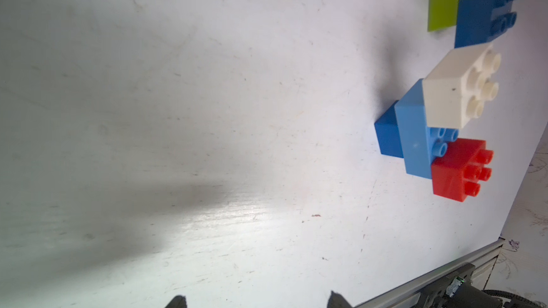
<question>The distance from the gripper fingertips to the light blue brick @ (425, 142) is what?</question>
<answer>About 148 mm.</answer>
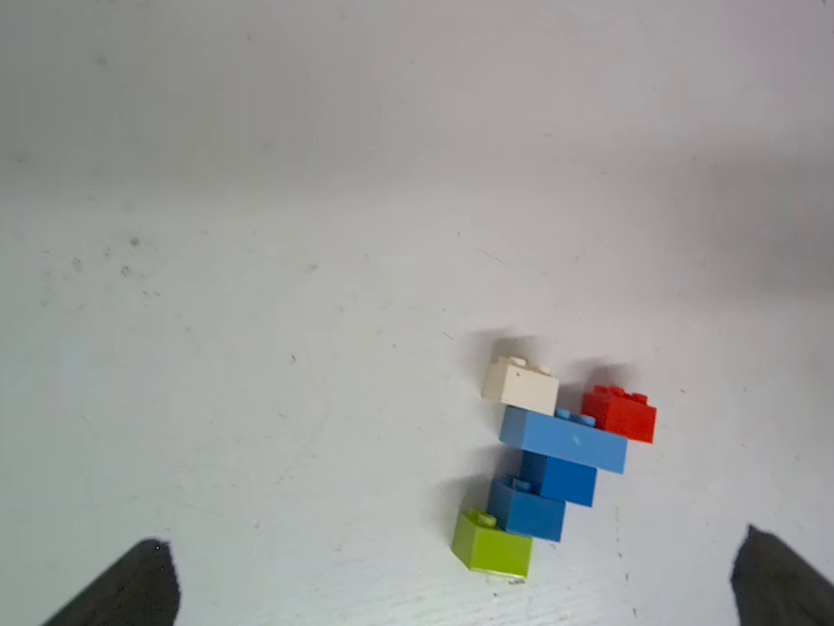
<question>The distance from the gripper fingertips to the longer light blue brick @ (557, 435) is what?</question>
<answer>About 224 mm.</answer>
